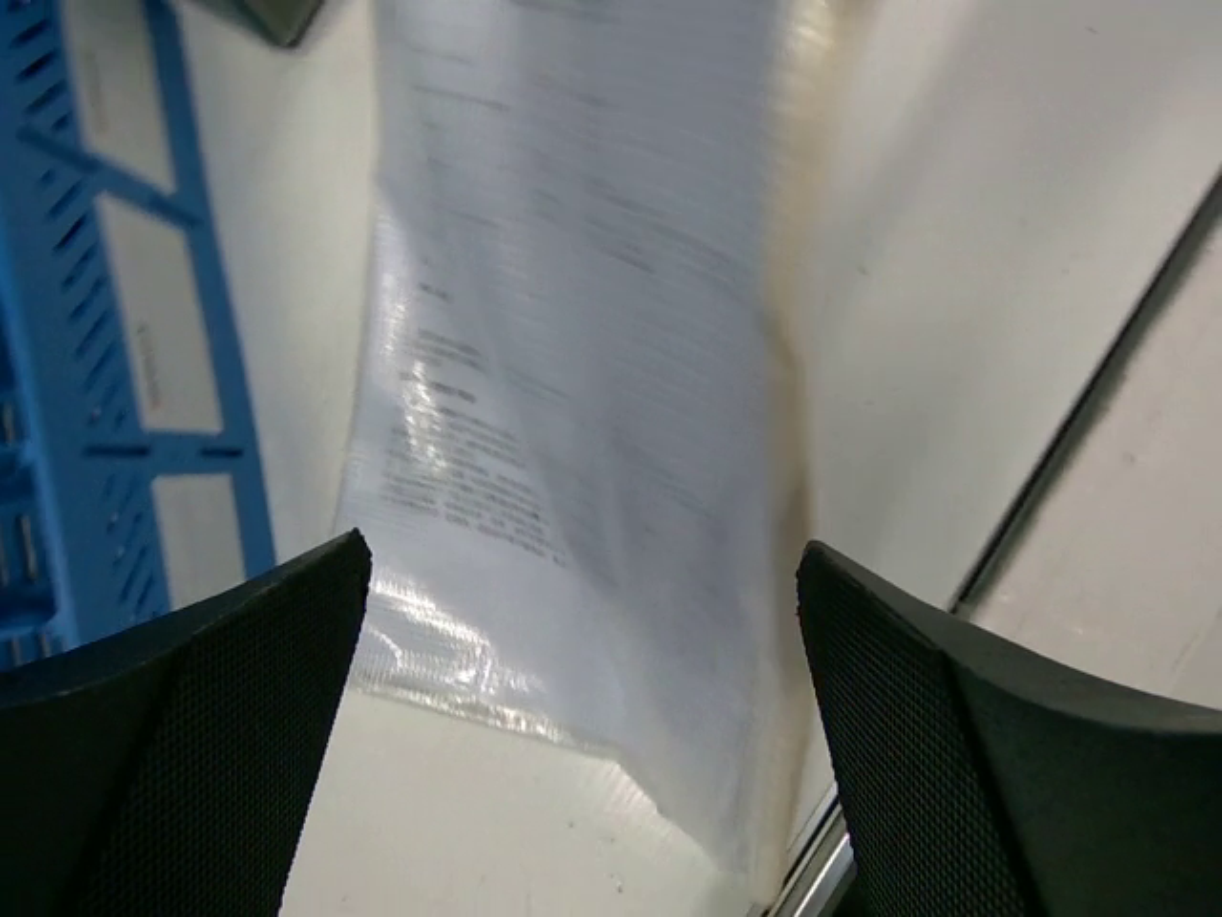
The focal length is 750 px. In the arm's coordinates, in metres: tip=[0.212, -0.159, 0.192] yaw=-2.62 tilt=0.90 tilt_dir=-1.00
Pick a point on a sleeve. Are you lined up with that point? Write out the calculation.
Sleeve: at (573, 383)
Spot straight below the gripper: (621, 509)
Error right in the image ≈ -0.022 m
Error up in the image ≈ 0.056 m
Image right, in the arm's axes = (cos(yaw), sin(yaw)) = (cos(-2.62), sin(-2.62)) = (-0.867, -0.498)
Image up, in the arm's axes = (-sin(yaw), cos(yaw)) = (0.498, -0.867)
Move = error right × image right + error up × image up = -0.022 × (-0.867, -0.498) + 0.056 × (0.498, -0.867) = (0.047, -0.038) m
Target = tip + move = (0.212, -0.159) + (0.047, -0.038) = (0.259, -0.197) m
Length of the move = √(0.047² + (-0.038)²) = 0.060 m
Lined up (within 0.02 m)? 0.060 ≥ 0.02, so no
